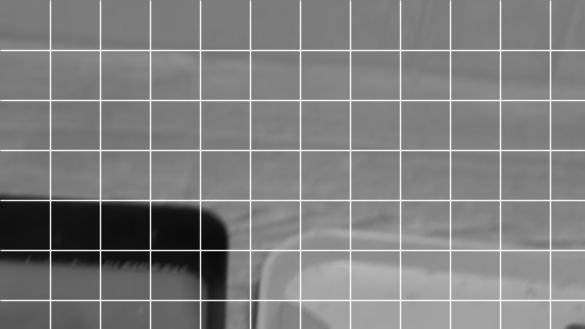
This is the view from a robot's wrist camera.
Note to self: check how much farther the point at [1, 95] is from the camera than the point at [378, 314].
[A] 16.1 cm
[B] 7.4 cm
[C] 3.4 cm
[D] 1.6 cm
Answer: A
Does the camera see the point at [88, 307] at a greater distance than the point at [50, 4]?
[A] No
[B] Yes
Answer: A
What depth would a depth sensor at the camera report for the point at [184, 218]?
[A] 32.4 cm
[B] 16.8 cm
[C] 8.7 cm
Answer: A
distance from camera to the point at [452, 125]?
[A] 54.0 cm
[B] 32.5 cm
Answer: A
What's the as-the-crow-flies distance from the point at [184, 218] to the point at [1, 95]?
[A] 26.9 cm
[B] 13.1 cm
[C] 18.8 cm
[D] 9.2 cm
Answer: A
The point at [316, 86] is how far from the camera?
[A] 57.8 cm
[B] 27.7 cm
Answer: A
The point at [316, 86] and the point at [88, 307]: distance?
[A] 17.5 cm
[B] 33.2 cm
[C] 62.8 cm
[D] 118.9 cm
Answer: B
